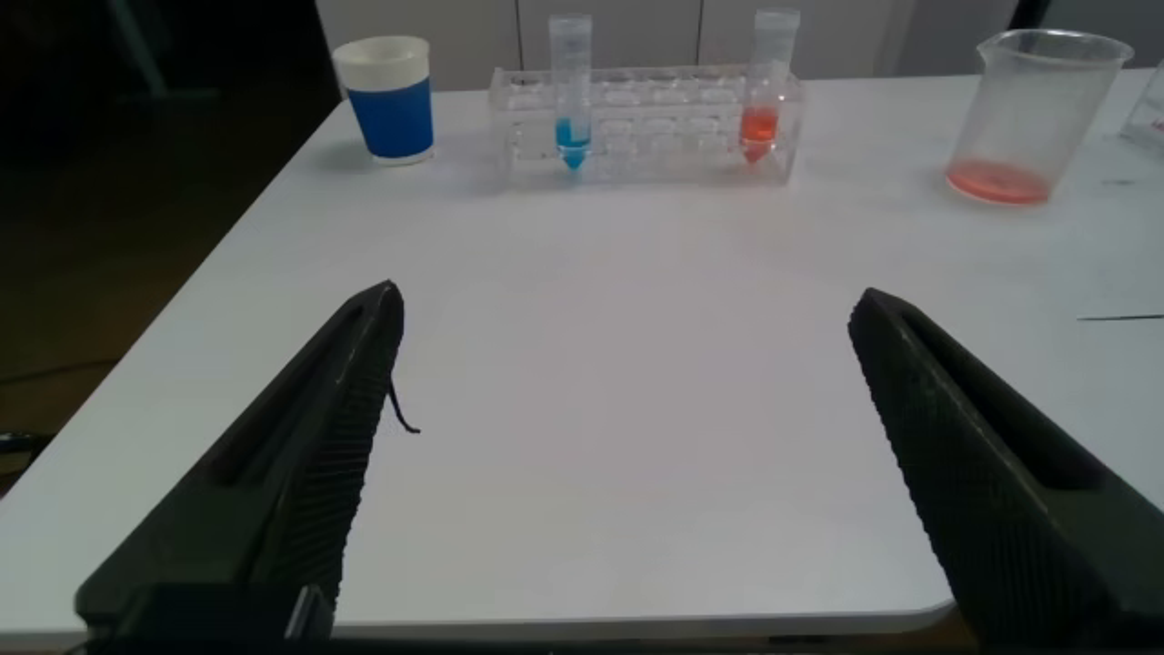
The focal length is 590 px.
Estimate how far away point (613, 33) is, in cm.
128.7
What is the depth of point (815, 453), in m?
0.273
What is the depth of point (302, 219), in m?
0.455
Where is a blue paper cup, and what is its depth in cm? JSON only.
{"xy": [382, 62], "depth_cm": 45.7}
